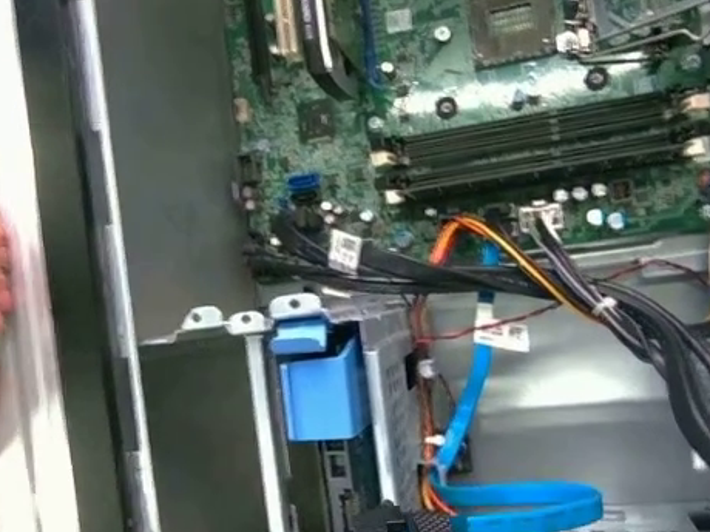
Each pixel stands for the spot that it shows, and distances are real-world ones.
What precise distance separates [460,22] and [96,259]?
0.738 ft

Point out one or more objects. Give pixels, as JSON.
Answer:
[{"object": "blue cable", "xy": [517, 509]}]

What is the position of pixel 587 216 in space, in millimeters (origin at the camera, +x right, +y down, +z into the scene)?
(113, -24, 298)

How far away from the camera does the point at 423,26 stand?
331 mm

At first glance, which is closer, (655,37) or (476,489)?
(476,489)

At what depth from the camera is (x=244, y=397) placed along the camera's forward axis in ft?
1.070

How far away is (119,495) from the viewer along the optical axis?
0.644ft

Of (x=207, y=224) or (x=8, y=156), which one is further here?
(x=8, y=156)

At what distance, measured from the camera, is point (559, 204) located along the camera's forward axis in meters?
0.306

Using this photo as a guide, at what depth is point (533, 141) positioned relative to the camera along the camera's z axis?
1.003 ft

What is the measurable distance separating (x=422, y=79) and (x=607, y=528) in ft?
0.836

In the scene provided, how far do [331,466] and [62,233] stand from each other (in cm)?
11.7

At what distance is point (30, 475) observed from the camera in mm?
417

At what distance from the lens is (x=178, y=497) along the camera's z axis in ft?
0.802

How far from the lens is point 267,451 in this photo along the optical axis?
20.3 centimetres

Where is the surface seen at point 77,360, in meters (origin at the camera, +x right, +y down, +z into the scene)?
(-0.092, 0.031, 0.201)

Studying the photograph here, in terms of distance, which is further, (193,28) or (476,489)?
(193,28)

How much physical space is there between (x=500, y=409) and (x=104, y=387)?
215 millimetres
